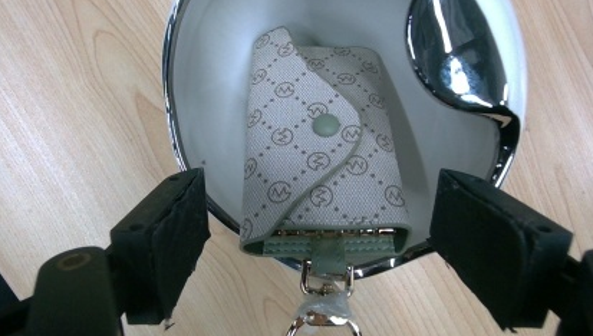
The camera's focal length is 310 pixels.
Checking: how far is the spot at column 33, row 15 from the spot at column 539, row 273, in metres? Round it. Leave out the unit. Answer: 0.26
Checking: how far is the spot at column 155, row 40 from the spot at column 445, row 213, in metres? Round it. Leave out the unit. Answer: 0.18
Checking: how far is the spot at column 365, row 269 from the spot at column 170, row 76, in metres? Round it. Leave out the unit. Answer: 0.10
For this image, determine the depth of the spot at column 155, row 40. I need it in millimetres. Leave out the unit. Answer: 185
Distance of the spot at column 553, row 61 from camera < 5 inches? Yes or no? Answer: No
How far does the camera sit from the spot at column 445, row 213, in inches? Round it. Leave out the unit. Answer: 3
